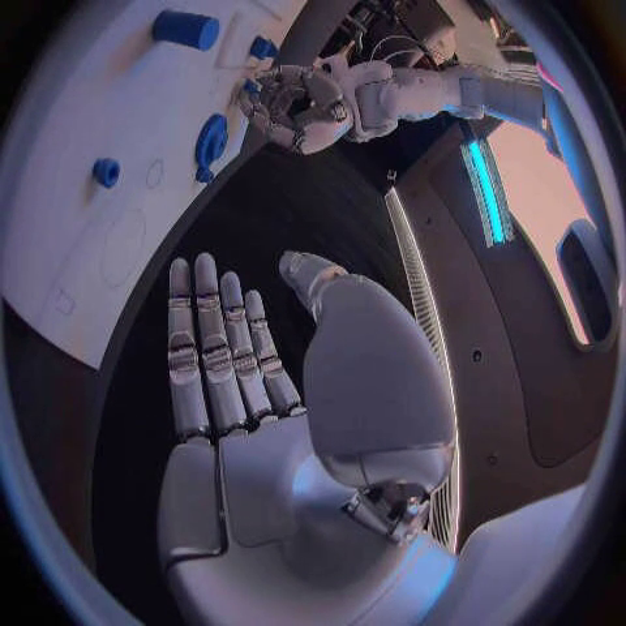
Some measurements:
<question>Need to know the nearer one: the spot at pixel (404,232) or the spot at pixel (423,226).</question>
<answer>the spot at pixel (423,226)</answer>
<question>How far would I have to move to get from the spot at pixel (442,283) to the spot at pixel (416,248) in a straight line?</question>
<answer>roughly 2.2 ft</answer>
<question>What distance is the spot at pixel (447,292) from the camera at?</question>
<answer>roughly 5.1 ft</answer>
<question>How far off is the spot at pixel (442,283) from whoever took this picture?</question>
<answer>roughly 5.4 ft</answer>
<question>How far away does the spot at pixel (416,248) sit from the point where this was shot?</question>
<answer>roughly 7.0 ft</answer>
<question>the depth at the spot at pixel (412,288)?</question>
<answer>roughly 6.8 ft</answer>
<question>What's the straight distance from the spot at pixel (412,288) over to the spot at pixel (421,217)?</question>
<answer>roughly 3.1 ft</answer>
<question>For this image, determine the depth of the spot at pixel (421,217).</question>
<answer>roughly 7.0 ft</answer>
